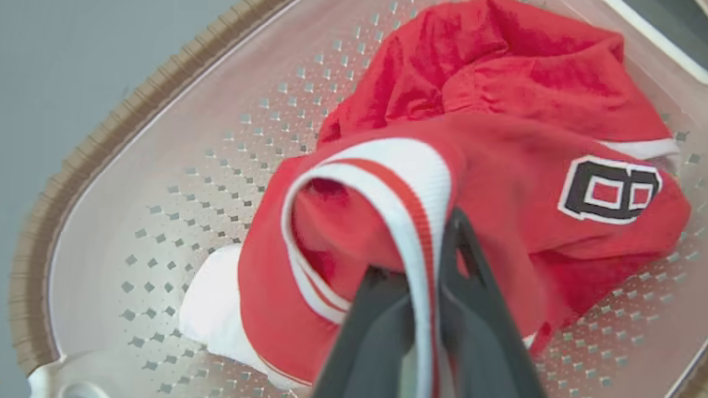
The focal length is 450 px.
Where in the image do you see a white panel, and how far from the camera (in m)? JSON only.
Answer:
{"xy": [214, 310], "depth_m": 0.242}

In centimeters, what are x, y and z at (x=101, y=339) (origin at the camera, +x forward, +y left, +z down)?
(19.6, 10.3, 5.7)

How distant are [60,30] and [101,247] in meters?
0.279

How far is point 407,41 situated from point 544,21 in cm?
7.6

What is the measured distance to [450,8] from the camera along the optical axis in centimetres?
25.1

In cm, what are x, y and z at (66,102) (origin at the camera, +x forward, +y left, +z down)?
(38.0, 22.5, -7.7)

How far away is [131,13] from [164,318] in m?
0.275

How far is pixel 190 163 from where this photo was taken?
23.1cm

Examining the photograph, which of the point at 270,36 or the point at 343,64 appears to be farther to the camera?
the point at 343,64

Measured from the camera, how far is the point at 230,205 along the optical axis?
27.3 cm

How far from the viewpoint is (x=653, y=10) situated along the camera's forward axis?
1.072ft

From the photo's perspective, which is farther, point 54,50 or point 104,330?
point 54,50

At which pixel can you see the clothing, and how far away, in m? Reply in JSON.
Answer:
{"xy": [508, 90], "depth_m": 0.222}

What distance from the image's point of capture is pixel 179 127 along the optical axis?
0.211 m

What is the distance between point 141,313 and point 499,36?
0.765 feet

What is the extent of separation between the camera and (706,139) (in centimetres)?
20.0

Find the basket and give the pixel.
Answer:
[128, 108]

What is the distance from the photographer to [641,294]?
224 mm

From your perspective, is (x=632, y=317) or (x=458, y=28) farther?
(x=458, y=28)

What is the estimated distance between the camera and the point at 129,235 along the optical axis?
0.220m
